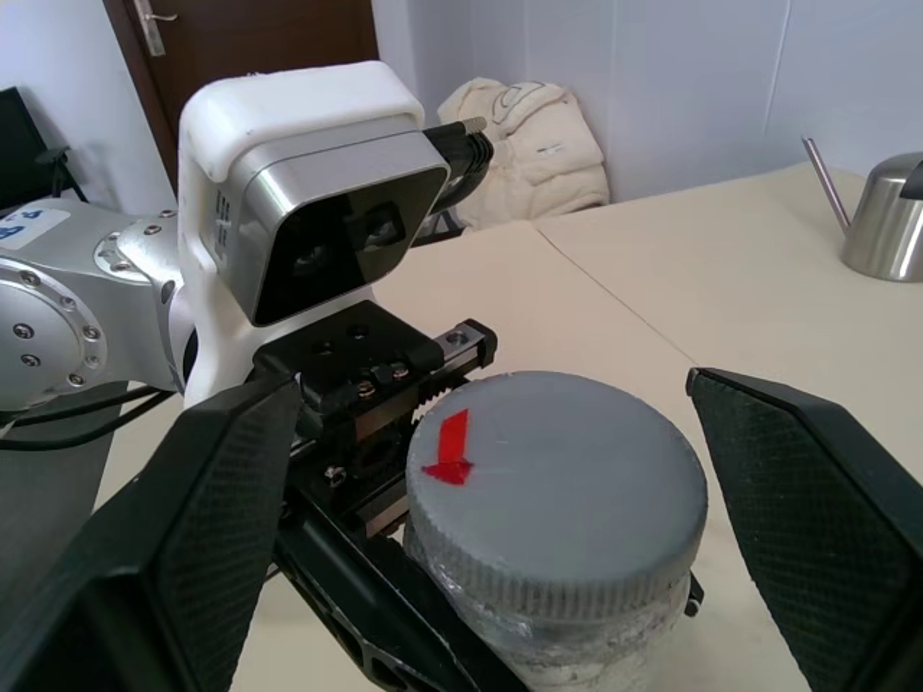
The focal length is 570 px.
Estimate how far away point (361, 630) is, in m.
0.094
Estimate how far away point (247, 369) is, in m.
0.146
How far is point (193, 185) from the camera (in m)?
0.109
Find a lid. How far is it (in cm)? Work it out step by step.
Pixel: (558, 503)
Edges: (408, 495), (705, 495)
Apparent size = 705 − 408 = 297 px
Actual size ≈ 4.6 cm
Distance from the camera = focal length × actual size ÷ apparent size = 570 × 4.6 ÷ 297 = 8.8 cm
